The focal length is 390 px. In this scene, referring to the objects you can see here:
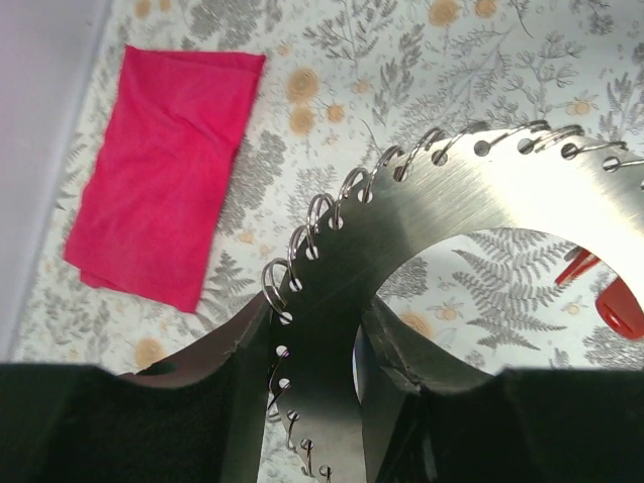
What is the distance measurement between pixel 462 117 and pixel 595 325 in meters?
0.216

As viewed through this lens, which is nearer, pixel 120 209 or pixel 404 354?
pixel 404 354

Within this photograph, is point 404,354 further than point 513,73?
No

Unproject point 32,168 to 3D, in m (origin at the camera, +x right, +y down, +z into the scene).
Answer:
(-0.406, -0.103, 0.549)

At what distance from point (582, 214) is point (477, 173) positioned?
1.20 inches

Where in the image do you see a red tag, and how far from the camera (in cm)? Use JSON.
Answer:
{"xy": [615, 302], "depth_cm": 11.5}

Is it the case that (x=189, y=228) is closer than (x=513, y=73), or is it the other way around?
(x=513, y=73)

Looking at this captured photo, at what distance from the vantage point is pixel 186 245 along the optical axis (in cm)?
45.1

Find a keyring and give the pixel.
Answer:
(473, 196)

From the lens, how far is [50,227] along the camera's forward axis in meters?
0.561

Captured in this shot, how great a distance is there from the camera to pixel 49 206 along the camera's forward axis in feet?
1.862

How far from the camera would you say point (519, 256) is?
0.344 metres

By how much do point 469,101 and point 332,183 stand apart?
0.505ft

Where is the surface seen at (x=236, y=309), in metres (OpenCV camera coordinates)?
(-0.096, 0.076, 0.438)

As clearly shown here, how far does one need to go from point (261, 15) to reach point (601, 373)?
525 millimetres

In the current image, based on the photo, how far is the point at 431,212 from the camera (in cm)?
10.8

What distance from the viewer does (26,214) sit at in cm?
55.6

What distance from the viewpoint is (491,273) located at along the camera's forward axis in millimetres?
350

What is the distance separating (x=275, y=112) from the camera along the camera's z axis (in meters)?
0.446
